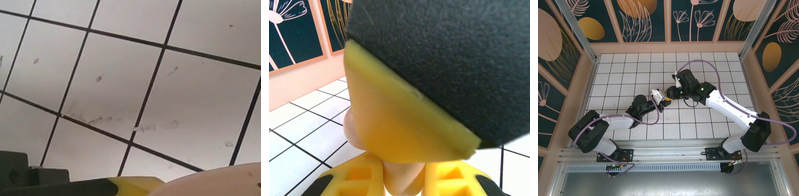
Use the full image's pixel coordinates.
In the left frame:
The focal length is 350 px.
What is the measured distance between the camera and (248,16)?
312 millimetres

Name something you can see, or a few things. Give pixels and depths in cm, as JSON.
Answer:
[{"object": "open case", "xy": [240, 195], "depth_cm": 7.8}]

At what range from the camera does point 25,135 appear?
1.360 ft

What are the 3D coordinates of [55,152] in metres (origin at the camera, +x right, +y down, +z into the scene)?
(-0.082, 0.061, 0.387)

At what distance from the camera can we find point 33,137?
40.8 cm

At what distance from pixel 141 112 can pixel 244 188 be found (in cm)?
26.7

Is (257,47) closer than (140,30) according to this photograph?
Yes

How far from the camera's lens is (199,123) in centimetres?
31.2

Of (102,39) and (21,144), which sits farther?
(21,144)

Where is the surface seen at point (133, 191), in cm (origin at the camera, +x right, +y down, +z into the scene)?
(0.1, 2.8, 10.5)

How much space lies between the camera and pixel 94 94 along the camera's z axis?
1.240 ft

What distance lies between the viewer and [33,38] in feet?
1.456

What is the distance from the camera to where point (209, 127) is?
30.7cm

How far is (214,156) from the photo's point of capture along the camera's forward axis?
0.981 ft

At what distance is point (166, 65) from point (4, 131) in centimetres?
22.2

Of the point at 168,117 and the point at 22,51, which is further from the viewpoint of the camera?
the point at 22,51

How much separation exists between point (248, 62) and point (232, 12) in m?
0.051

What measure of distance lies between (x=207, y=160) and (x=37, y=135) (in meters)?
0.202
